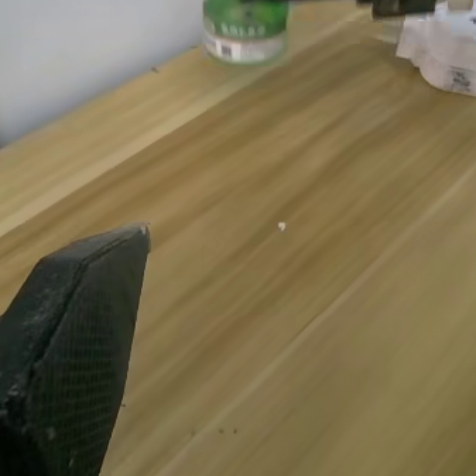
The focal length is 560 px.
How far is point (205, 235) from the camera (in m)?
0.287
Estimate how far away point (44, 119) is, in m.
0.358
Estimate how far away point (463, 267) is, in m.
0.277
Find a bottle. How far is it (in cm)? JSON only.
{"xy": [246, 21], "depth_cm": 32.0}
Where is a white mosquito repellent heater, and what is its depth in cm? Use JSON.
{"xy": [469, 48], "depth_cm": 34.9}
